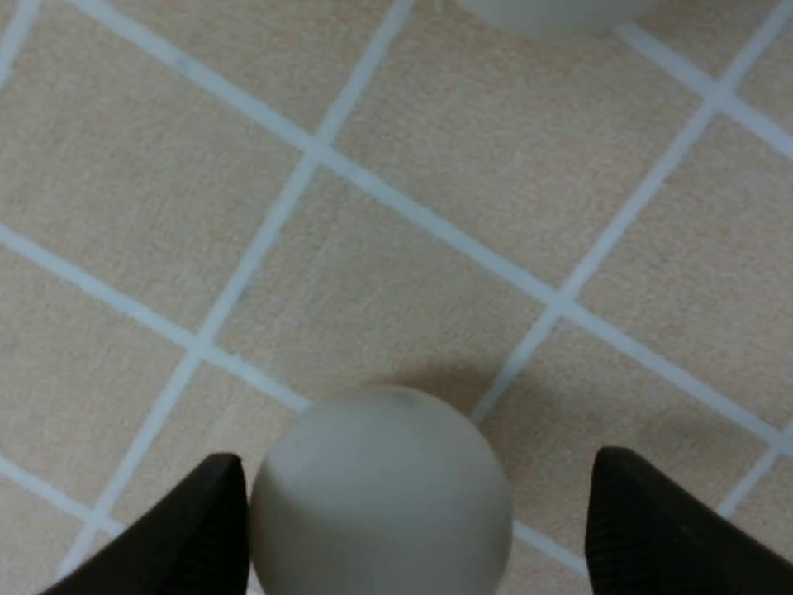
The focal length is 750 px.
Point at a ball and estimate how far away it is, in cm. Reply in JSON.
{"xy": [382, 509], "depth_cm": 10.0}
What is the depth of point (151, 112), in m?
0.12
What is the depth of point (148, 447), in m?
0.14
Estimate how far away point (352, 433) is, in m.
0.11
